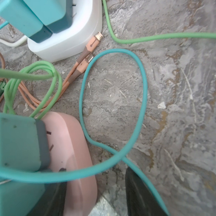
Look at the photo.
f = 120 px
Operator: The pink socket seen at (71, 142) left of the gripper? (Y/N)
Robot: Y
